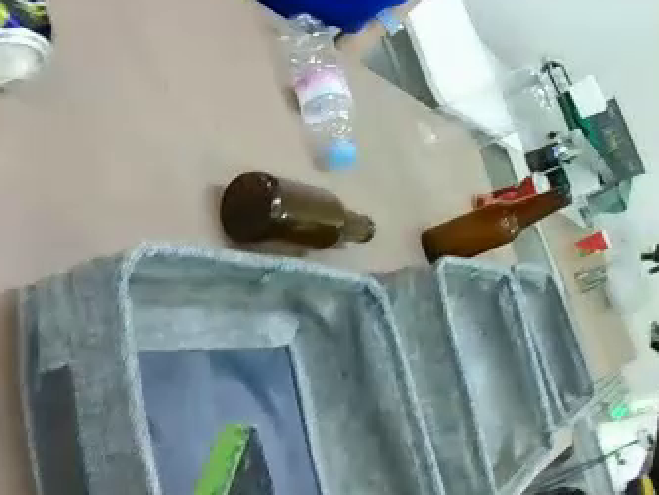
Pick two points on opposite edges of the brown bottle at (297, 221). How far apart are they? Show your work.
Physical span: about 4.5 cm
Edge pixels: (296, 243), (300, 185)
Apparent span = sqrt((300 - 296)^2 + (243 - 185)^2) = 58 px
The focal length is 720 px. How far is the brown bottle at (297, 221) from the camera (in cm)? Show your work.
Depth = focal length * physical span / apparent span = 720 * 4.5 / 58 = 55.9 cm
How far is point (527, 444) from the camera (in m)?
0.80
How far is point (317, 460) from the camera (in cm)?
51.9
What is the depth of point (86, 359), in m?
0.31
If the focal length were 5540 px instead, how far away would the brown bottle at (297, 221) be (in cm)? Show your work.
Depth = focal length * physical span / apparent span = 5540 * 4.5 / 58 = 429.8 cm
